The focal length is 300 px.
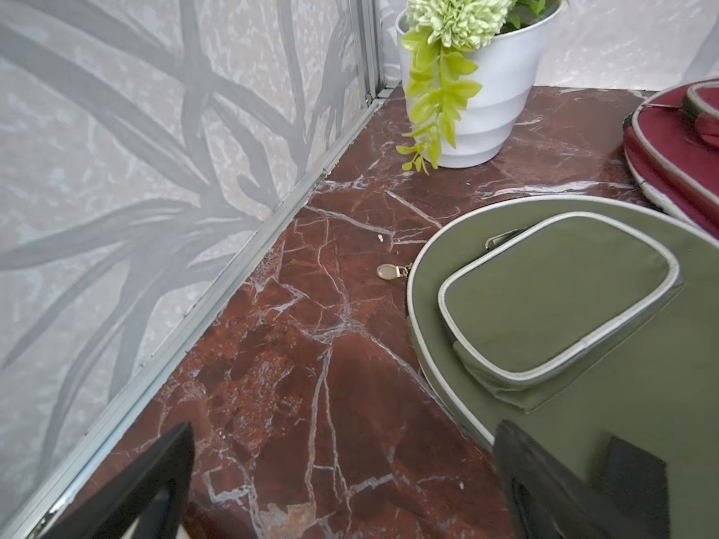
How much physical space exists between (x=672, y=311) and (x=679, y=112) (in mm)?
180

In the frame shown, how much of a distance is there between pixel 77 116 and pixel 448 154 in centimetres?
30.7

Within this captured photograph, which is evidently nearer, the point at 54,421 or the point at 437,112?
the point at 437,112

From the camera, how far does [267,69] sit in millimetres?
332

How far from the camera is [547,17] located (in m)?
0.237

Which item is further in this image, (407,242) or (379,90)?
(379,90)

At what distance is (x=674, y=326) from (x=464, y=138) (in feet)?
0.647

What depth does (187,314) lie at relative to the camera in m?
0.317

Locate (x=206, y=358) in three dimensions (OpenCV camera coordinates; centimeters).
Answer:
(-12.1, 6.5, 23.0)

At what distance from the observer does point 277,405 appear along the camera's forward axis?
20.3 cm

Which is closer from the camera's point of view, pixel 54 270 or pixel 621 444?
pixel 621 444

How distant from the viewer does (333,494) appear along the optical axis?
17.1 centimetres

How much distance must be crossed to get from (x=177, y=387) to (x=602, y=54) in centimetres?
55.8

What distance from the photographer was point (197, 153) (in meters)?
0.287

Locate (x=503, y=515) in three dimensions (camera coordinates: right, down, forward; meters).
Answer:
(0.073, 0.118, 0.160)

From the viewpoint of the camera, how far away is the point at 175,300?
30.8 centimetres

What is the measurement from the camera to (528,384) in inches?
6.88
